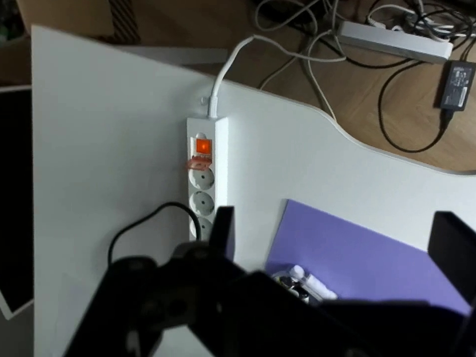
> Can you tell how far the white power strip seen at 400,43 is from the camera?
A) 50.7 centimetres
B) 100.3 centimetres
B)
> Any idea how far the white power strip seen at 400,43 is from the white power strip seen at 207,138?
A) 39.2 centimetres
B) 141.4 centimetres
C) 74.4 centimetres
C)
